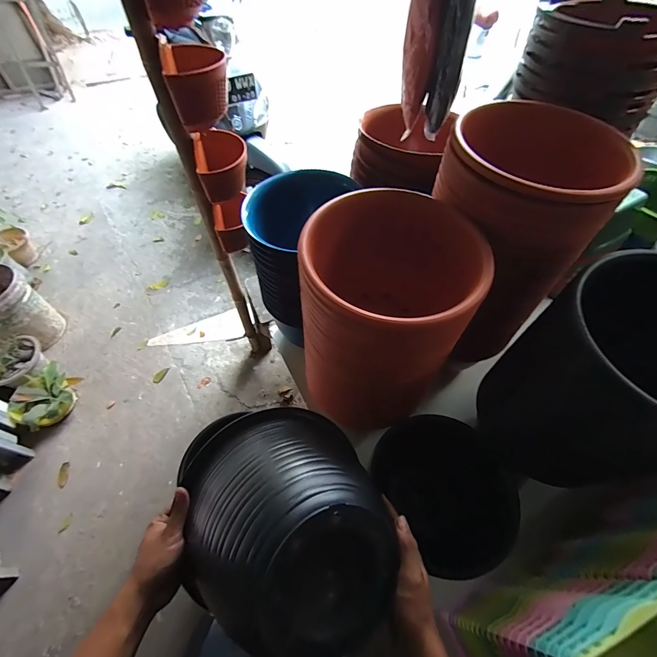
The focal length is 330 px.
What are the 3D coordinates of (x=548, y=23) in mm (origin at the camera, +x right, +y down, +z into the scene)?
(419, -582, 638)

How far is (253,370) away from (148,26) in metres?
1.20

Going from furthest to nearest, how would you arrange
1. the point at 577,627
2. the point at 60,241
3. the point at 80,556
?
the point at 60,241 → the point at 80,556 → the point at 577,627

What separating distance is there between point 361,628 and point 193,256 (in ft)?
6.41

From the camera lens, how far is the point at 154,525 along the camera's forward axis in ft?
1.45

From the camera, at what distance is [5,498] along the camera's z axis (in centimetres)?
120.8

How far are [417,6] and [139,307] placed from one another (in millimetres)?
1756

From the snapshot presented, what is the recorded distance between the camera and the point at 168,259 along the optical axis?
1968 millimetres

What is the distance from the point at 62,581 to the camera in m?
1.08

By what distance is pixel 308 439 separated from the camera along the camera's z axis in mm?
533

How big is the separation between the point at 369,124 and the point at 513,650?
3.252 ft

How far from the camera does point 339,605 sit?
351 millimetres

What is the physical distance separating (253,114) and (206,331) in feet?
3.56

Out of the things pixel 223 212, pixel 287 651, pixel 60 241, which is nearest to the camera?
pixel 287 651

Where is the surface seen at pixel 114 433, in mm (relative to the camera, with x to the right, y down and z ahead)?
(-881, 433, 1378)

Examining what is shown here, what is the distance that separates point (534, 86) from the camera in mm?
703

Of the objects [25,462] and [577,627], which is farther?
[25,462]

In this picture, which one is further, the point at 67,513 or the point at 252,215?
the point at 67,513

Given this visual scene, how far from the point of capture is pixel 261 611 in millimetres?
321

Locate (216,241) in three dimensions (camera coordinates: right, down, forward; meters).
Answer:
(-0.339, -0.263, 1.009)

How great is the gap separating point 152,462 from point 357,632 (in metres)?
1.24

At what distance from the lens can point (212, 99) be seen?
2.360ft

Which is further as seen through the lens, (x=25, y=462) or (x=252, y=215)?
(x=25, y=462)
